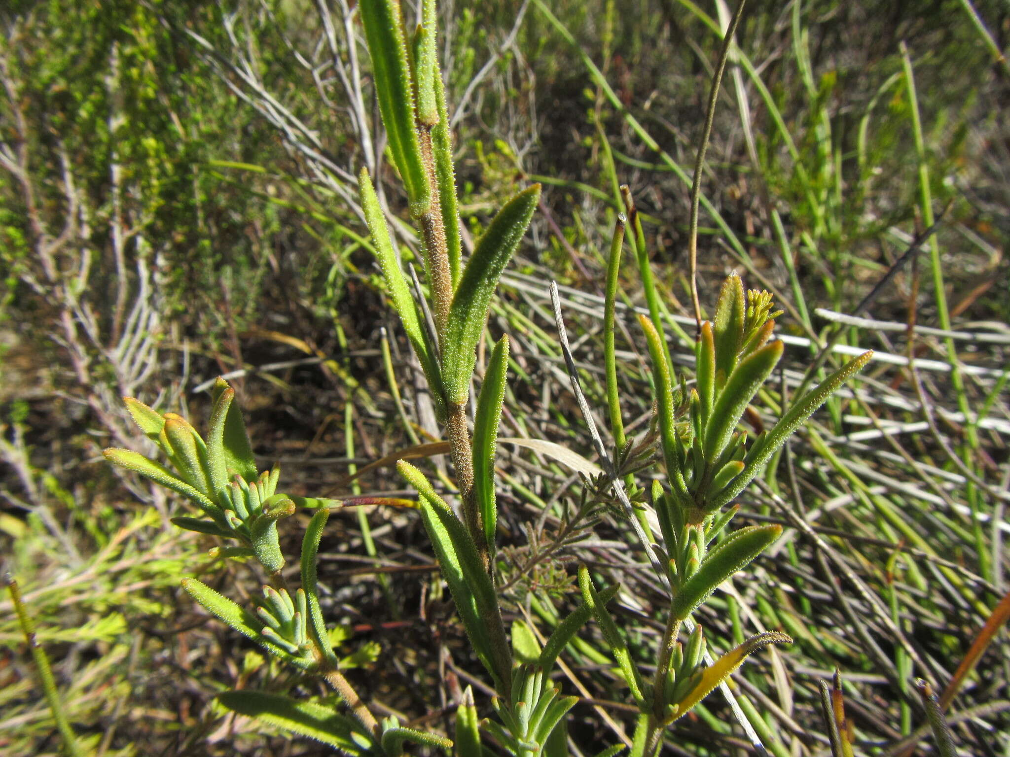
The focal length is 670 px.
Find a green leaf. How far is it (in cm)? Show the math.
Location: (398, 284)
Endpoints: (362, 169), (440, 405)
Size in the image = sqrt((440 - 362)^2 + (405 - 169)^2) = 249 px
Actual size: about 4.5 cm
Distance = focal length * actual size / size in the image = 670 * 4.5 / 249 = 12.1 cm
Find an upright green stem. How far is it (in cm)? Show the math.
Location: (609, 332)
Endpoints: (617, 215), (617, 447)
Size in the image = 447 - 215 = 232 px
Actual size: about 5.0 cm
Distance = focal length * actual size / size in the image = 670 * 5.0 / 232 = 14.4 cm
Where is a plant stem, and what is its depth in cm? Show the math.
Location: (435, 239)
Endpoints: (423, 124), (444, 340)
Size in the image = sqrt((444 - 423)^2 + (340 - 124)^2) = 217 px
Actual size: about 3.9 cm
Distance = focal length * actual size / size in the image = 670 * 3.9 / 217 = 12.0 cm
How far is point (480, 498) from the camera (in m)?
0.133
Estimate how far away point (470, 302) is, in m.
0.117
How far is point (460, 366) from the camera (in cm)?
12.3
